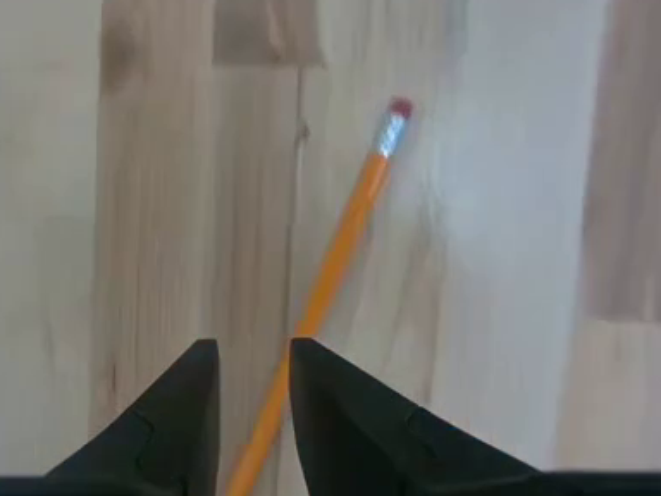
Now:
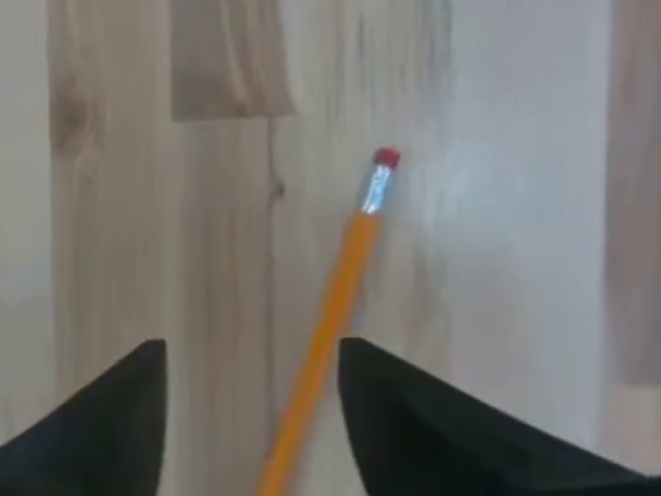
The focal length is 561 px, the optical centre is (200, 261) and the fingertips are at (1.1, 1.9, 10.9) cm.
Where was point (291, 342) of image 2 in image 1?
[306, 268]
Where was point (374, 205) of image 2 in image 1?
[387, 150]
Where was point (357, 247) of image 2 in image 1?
[370, 185]
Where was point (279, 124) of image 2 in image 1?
[308, 73]
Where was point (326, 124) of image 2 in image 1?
[350, 75]
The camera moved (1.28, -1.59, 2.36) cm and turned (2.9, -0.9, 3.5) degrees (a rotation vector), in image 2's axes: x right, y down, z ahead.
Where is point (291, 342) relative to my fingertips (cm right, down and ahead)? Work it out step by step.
Match in image 1: (306, 268)
Lens distortion: small
Without the rotation = (306, 268) rotated by (-2.9, 0.9, -3.5) degrees = (316, 290)
Shift in y = 290 − 342 = -52 px
Pixels from centre = 290 − 261 = 29 px
Depth = (focal length × move down − pixels from centre × move ahead) ÷ shift = (561 × (-1.59) − 29 × 2.36) ÷ (-52) = (-891.99 − 68.44) ÷ (-52) = -960.43 ÷ (-52) = 18.5 cm
Right of the camera = (x − centre x) × depth ÷ focal length = (291 − 200) × 18.5 ÷ 561 = 3.0 cm
Down from the camera = (y − centre y) × depth ÷ focal length = (342 − 261) × 18.5 ÷ 561 = 2.7 cm
From the fingertips = (right, down, depth) − fingertips = (3.0, 2.7, 18.5) − (1.1, 1.9, 10.9) = (1.9, 0.8, 7.6) cm
Is that point where the fingertips would close? no
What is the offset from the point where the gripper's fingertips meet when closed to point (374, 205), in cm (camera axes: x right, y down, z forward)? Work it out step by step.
Match in image 1: (387, 150)
Lens distortion: small
Without the rotation = (387, 150) rotated by (-2.9, 0.9, -3.5) degrees = (389, 167)
Shift in y = 167 − 205 = -38 px
Pixels from centre = 167 − 261 = -94 px
Depth = (focal length × move down − pixels from centre × move ahead) ÷ shift = (561 × (-1.59) − (-94) × 2.36) ÷ (-38) = (-891.99 − (-221.84)) ÷ (-38) = -670.15 ÷ (-38) = 17.6 cm
Right of the camera = (x − centre x) × depth ÷ focal length = (374 − 200) × 17.6 ÷ 561 = 5.5 cm
Down from the camera = (y − centre y) × depth ÷ focal length = (205 − 261) × 17.6 ÷ 561 = -1.8 cm
From the fingertips = (right, down, depth) − fingertips = (5.5, -1.8, 17.6) − (1.1, 1.9, 10.9) = (4.4, -3.7, 6.7) cm
Is that point where the fingertips would close? no
